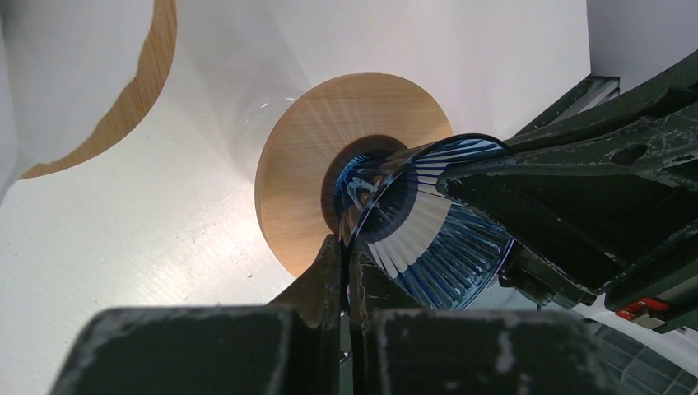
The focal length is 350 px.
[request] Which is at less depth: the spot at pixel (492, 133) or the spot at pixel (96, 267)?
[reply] The spot at pixel (492, 133) and the spot at pixel (96, 267) differ in depth, and the closer of them is the spot at pixel (96, 267).
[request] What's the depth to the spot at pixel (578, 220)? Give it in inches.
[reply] From where the picture was taken, the spot at pixel (578, 220) is about 5.2 inches away.
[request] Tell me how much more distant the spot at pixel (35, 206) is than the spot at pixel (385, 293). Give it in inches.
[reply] Along the depth axis, the spot at pixel (35, 206) lies beyond the spot at pixel (385, 293) by 5.9 inches.
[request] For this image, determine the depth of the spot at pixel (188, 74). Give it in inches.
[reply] The camera is separated from the spot at pixel (188, 74) by 10.0 inches.
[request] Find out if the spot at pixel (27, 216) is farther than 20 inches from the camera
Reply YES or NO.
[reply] NO.
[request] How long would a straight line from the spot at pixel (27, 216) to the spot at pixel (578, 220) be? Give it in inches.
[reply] The spot at pixel (578, 220) lies at a distance from the spot at pixel (27, 216) of about 12.6 inches.
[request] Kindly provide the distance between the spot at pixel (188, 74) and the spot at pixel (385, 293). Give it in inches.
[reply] A string stretched from the spot at pixel (188, 74) to the spot at pixel (385, 293) would measure 9.4 inches.
